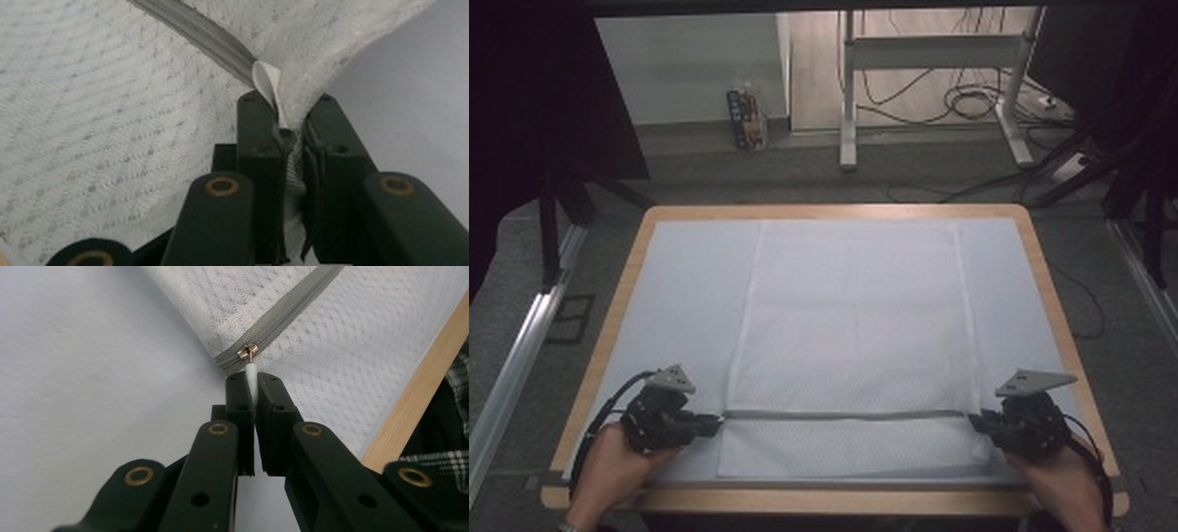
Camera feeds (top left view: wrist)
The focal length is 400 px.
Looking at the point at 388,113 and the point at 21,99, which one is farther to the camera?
the point at 21,99

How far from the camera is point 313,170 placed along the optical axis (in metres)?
0.081

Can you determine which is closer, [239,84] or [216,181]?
[216,181]

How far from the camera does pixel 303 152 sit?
0.287 feet

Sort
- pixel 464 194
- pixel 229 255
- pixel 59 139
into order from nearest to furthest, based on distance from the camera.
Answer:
pixel 229 255, pixel 464 194, pixel 59 139

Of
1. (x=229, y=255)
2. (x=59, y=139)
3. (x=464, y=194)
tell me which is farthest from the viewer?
(x=59, y=139)

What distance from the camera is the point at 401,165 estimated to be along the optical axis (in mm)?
123

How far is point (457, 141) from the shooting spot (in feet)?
0.401

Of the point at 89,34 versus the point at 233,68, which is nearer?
the point at 233,68

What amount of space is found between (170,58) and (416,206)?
112mm

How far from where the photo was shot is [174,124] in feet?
0.453

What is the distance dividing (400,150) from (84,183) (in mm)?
100

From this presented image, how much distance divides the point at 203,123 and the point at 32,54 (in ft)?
0.280

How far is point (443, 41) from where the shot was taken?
131 millimetres

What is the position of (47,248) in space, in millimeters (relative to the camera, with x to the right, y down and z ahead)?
(-53, 33, 118)

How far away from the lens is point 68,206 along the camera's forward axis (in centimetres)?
12.6

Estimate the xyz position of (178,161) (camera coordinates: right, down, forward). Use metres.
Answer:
(-0.018, 0.009, 0.129)

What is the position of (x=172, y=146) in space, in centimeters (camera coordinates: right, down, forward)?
(-2.0, 0.4, 13.3)

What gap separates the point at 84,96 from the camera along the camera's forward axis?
153mm

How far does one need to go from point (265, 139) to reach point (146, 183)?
5.7 centimetres

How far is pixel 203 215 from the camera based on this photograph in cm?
6.5
